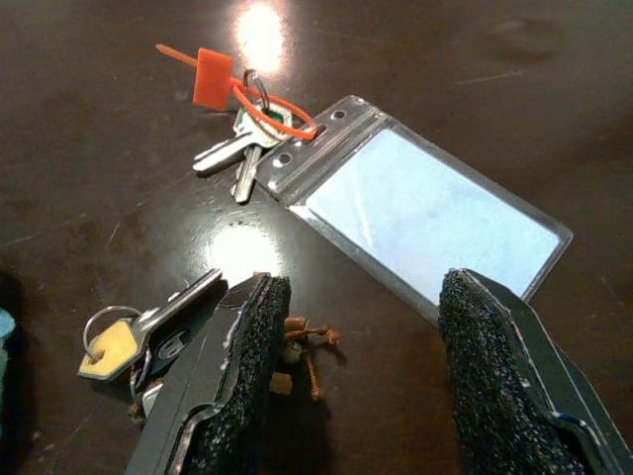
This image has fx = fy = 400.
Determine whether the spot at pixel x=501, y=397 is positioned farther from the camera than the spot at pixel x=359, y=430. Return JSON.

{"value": false}

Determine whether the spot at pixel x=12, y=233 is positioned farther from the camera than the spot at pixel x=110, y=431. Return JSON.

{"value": true}

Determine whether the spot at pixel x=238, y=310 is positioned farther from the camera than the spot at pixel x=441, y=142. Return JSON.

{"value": false}

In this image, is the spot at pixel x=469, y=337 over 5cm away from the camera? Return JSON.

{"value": true}

